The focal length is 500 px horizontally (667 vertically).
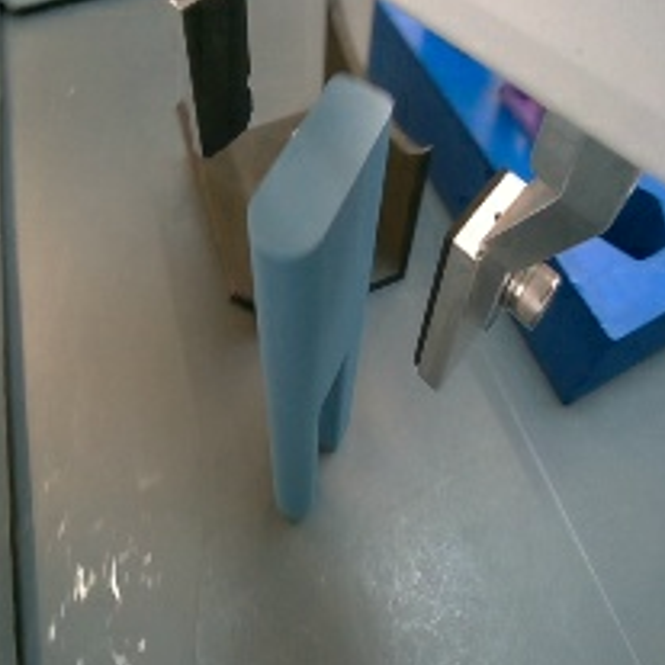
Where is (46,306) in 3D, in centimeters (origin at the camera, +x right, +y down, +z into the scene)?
(-16.8, -1.1, 28.1)

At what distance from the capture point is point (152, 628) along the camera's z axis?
8.54 inches

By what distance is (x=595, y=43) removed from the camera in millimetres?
65

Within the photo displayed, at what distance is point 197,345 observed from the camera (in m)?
0.277

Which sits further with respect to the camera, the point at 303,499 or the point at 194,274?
the point at 194,274

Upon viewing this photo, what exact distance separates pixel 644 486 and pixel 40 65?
450 millimetres

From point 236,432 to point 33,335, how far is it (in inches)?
5.00

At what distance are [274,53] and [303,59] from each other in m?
0.023

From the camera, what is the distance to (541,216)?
10.0 cm

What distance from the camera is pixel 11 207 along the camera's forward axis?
0.310m

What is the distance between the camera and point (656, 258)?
9.96 inches

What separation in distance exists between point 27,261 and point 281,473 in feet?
0.662

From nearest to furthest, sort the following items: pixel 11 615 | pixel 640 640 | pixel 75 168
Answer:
pixel 11 615
pixel 640 640
pixel 75 168

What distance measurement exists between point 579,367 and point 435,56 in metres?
0.163

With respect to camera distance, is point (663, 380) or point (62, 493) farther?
point (663, 380)

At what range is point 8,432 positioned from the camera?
241 millimetres

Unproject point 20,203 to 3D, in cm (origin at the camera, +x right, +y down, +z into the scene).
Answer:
(-20.4, -6.3, 31.2)

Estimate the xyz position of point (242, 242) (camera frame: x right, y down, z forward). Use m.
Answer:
(-0.051, -0.038, 0.280)

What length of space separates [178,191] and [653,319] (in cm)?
27.1

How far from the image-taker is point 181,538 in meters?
0.234

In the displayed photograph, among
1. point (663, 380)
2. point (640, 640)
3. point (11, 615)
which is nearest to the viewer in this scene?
point (11, 615)

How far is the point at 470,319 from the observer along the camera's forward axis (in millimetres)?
124
